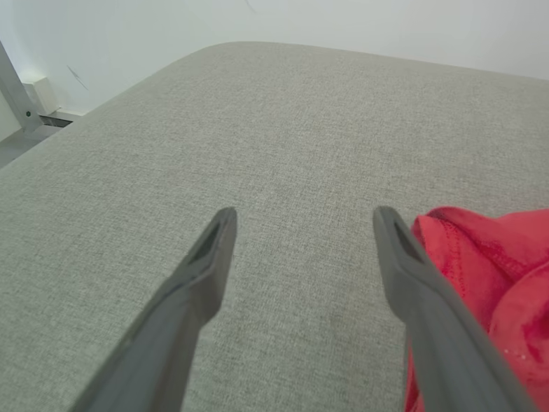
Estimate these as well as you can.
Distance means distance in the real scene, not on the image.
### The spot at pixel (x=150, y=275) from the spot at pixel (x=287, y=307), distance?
3.0 in

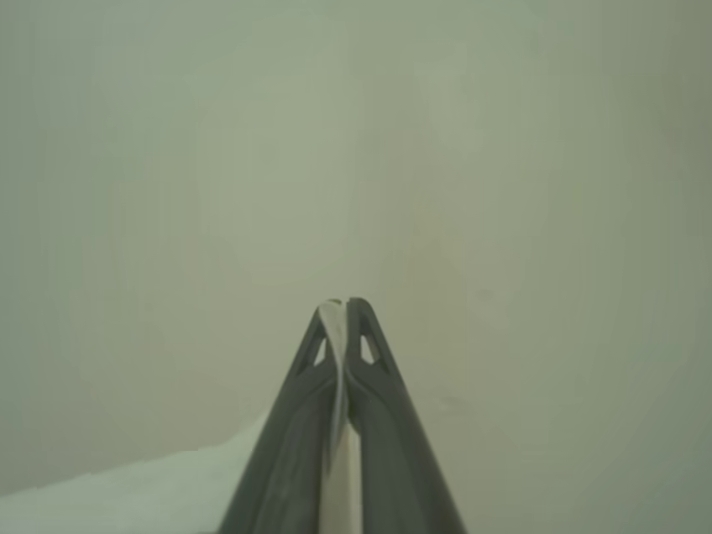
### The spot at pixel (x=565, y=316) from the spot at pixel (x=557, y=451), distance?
4.6 in

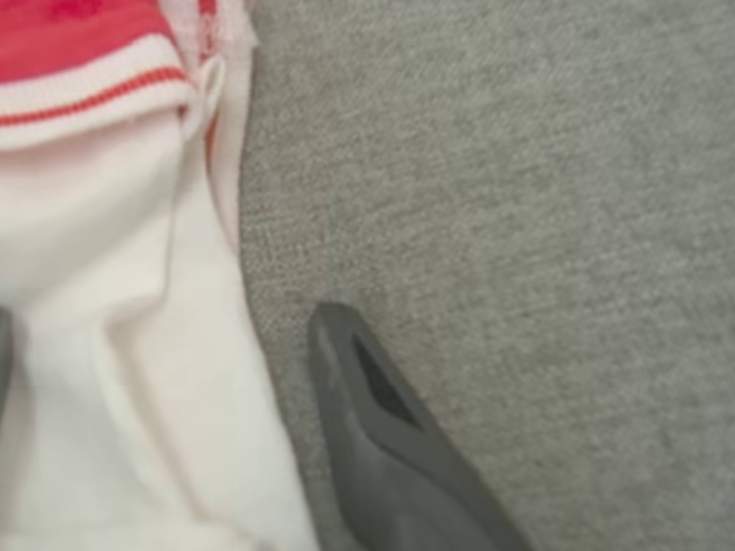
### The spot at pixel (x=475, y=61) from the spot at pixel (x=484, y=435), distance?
2.2 in

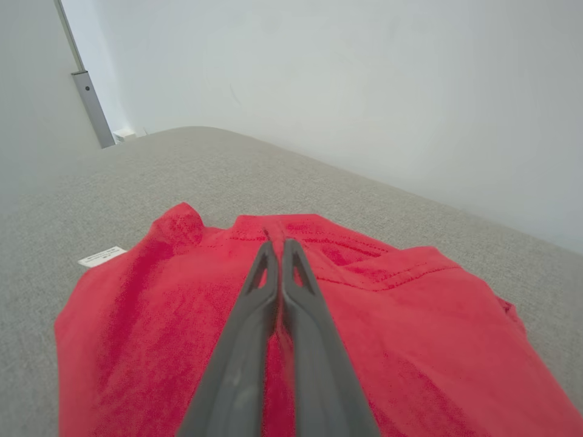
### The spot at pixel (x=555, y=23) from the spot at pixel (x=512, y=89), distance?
2.6 in

